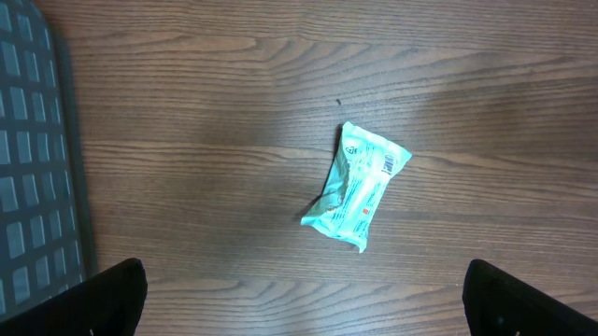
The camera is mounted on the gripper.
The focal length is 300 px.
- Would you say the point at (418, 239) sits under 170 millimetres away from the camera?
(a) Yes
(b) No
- (b) No
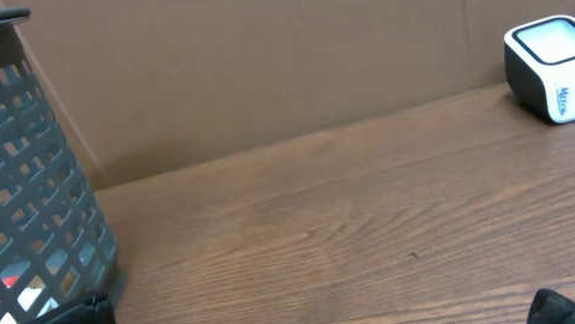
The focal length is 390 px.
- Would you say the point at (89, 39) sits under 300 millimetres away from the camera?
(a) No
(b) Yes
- (a) No
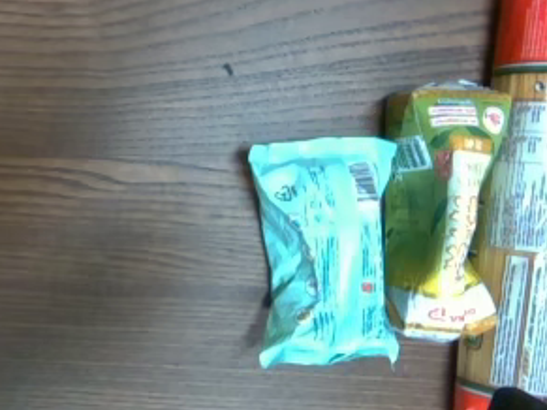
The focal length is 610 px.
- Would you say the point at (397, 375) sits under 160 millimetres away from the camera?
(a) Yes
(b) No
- (b) No
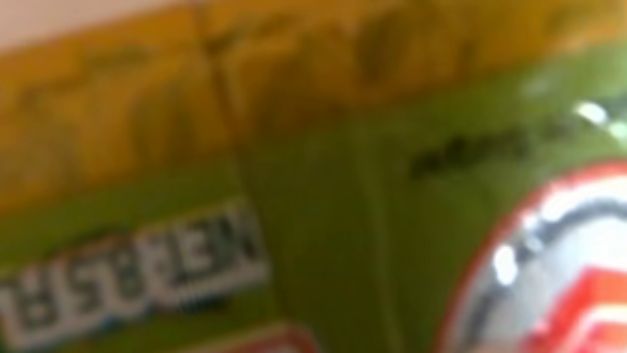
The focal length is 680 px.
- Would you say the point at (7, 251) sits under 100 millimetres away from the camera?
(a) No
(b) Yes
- (b) Yes
